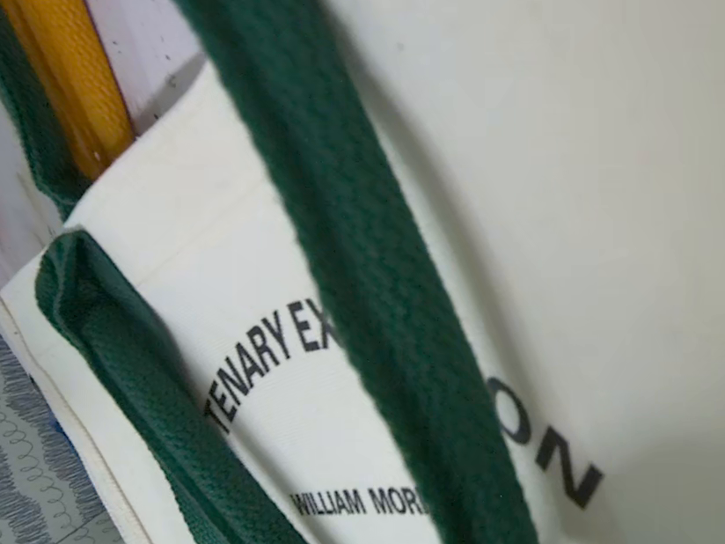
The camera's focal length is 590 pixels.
The distance between the lens and the spot at pixel <251, 269> is 160 millimeters.
From the lens, the spot at pixel <215, 398> is about 205 millimeters away.
Between the spot at pixel <294, 292> and the spot at pixel <168, 202>, the one more in the foreground is the spot at pixel <294, 292>.
Measured from the camera, the farther of the spot at pixel <257, 259> and the spot at pixel <96, 303> is the spot at pixel <96, 303>.
Looking through the camera, the spot at pixel <119, 59> is about 224 millimeters away.
The 3D distance between the spot at pixel <215, 398> and the spot at pixel <257, 259> comes to 67 millimeters.
The actual distance between the spot at pixel <96, 303> and the spot at pixel <119, 59> is close to 74 millimeters.
